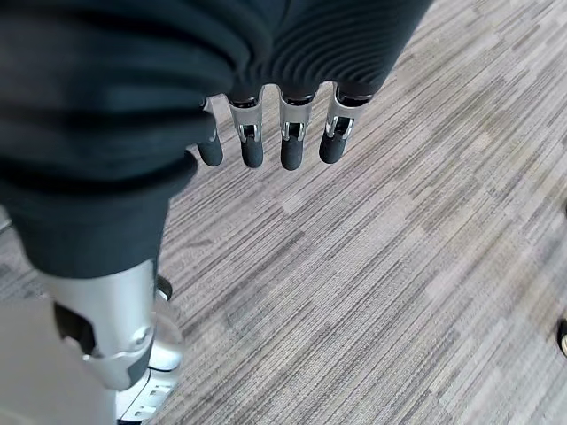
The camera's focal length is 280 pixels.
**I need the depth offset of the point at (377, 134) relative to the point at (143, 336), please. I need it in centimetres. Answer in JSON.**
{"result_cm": 57.8}

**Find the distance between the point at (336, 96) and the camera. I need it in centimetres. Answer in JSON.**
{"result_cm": 10.5}

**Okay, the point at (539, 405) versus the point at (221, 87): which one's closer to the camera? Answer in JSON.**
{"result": "point at (221, 87)"}

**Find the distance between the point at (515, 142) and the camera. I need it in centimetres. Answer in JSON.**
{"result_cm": 73.3}

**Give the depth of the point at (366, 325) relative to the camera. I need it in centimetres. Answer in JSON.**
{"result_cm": 58.9}

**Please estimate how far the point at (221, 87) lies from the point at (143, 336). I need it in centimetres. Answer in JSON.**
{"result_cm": 8.0}

